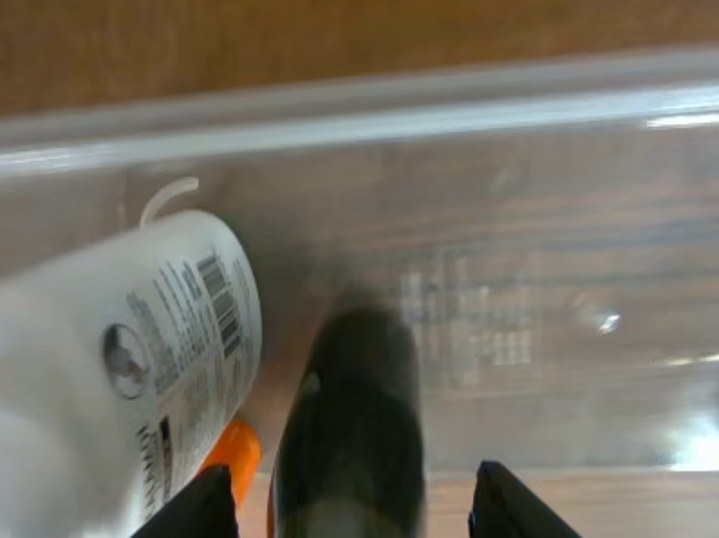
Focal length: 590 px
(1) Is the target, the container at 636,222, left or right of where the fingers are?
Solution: right
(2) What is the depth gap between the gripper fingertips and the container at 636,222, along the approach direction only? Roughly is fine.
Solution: 9 cm
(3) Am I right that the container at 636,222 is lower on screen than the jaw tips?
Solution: no
